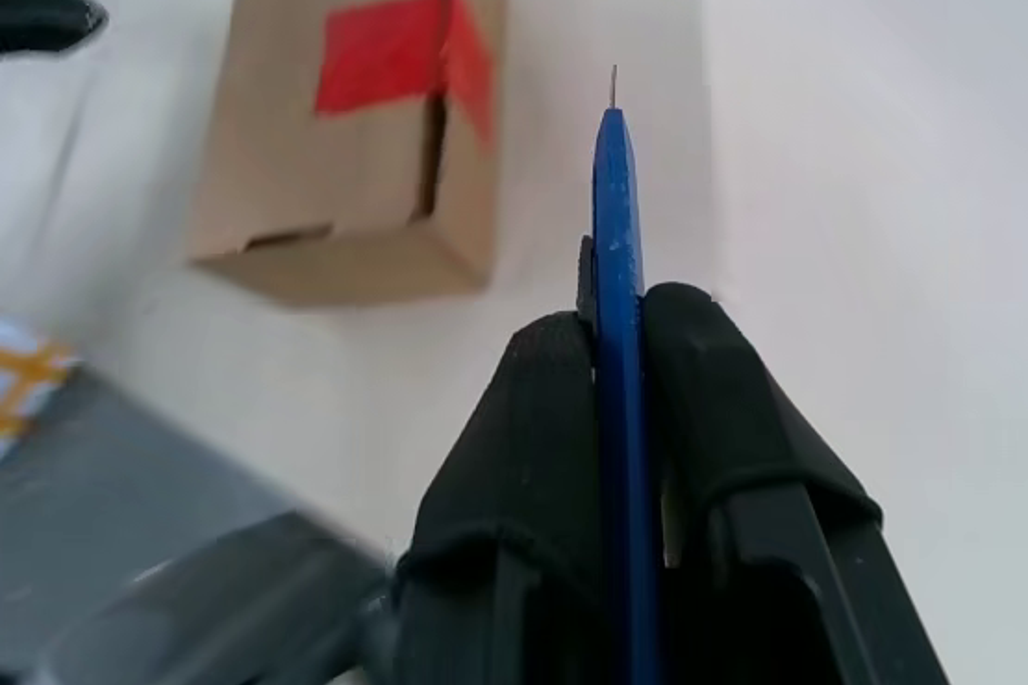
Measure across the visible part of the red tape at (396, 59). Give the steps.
Physical size ≈ 6.0 cm
Opposite edges: (325, 50), (491, 71)
Size in the image = √((491 - 325)² + (71 - 50)²) = 167 px
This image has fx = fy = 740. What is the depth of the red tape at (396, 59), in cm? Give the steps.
Distance from the camera = focal length × physical size / size in the image = 740 × 6.0 / 167 = 26.6 cm
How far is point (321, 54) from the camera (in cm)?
26.5
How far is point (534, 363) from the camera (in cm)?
7.4
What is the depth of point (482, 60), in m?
0.28
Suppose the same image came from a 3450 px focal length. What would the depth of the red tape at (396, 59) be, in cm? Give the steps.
Distance from the camera = focal length × physical size / size in the image = 3450 × 6.0 / 167 = 124.0 cm
